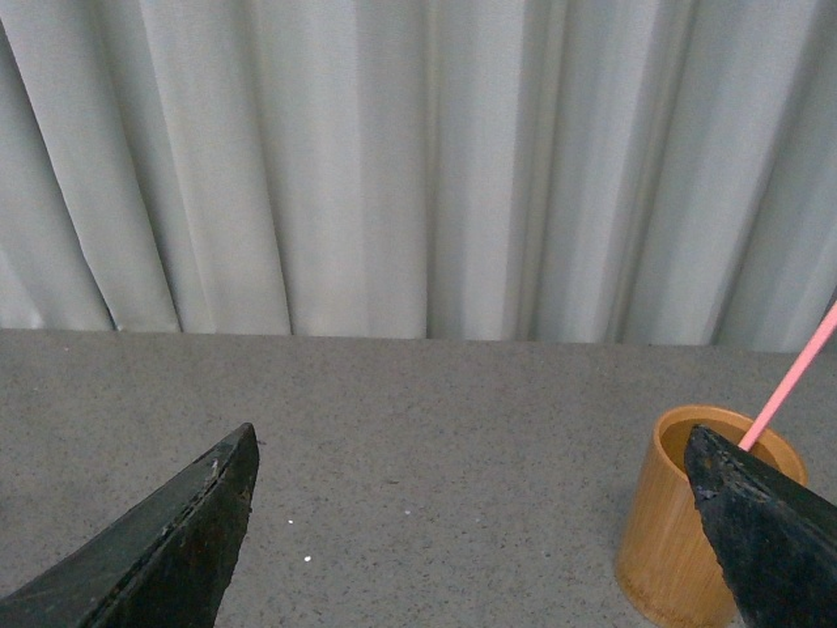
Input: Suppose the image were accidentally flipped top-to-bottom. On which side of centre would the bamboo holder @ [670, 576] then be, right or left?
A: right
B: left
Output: A
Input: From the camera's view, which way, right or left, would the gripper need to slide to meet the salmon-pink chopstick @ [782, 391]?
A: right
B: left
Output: A
